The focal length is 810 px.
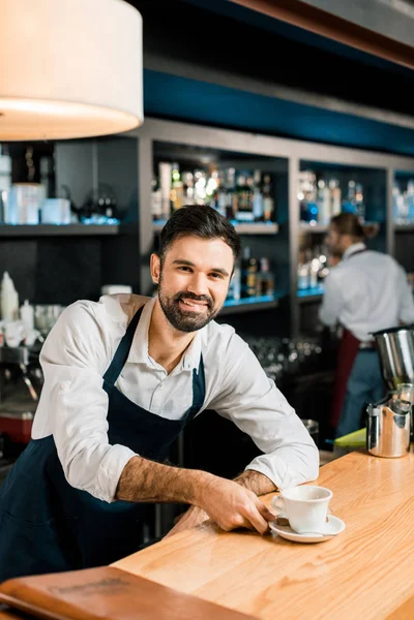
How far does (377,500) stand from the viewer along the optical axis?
6.76 feet

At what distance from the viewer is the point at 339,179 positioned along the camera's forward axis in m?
6.86

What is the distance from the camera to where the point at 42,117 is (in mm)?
1804

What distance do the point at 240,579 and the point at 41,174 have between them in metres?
2.90

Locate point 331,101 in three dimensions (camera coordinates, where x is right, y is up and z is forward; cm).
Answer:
(68, 114, 441)

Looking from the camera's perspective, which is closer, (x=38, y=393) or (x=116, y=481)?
(x=116, y=481)

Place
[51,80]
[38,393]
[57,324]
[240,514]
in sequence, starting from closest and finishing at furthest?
[51,80] < [240,514] < [57,324] < [38,393]

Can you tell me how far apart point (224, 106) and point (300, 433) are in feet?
7.81

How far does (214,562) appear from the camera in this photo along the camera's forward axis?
5.39 ft

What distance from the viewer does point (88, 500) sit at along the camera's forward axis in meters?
2.23

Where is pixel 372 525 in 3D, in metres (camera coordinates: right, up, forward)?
(0.39, -0.51, 1.89)

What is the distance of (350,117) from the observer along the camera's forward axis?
4.79m

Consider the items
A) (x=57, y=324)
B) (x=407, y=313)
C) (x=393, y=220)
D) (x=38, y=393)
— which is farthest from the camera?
(x=393, y=220)

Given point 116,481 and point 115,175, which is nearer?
point 116,481

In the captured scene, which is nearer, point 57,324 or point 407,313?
point 57,324

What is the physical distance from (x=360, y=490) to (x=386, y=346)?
974 mm

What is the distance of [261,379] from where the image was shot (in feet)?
7.84

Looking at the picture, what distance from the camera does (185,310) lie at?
218 cm

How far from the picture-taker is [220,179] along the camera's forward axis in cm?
519

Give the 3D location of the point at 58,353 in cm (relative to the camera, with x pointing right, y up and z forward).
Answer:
(-39, -12, 212)

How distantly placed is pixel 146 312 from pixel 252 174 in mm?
3359

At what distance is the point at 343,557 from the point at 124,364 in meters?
0.86

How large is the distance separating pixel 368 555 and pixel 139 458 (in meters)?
0.59
